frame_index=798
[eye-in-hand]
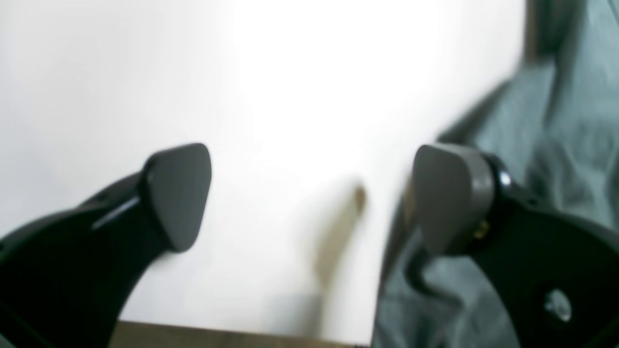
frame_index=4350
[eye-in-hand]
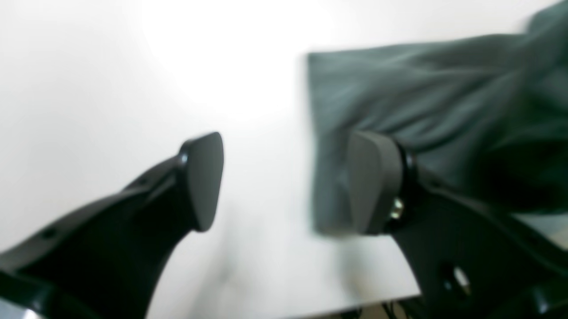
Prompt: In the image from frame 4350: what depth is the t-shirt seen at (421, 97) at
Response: Roughly 16.3 cm.

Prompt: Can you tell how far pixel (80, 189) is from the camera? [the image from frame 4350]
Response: Roughly 16.0 cm.

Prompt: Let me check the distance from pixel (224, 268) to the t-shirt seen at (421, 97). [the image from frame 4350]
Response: Roughly 18.0 cm.

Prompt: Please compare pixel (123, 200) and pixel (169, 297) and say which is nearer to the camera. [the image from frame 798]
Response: Pixel (123, 200).

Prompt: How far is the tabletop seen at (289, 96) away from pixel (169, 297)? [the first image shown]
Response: Roughly 10.6 cm.

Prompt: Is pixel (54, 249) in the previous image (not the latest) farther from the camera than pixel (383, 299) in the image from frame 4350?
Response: No.

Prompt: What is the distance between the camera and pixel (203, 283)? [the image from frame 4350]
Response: Roughly 16.7 cm.

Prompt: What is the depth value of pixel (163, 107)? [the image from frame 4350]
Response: Roughly 16.7 cm.

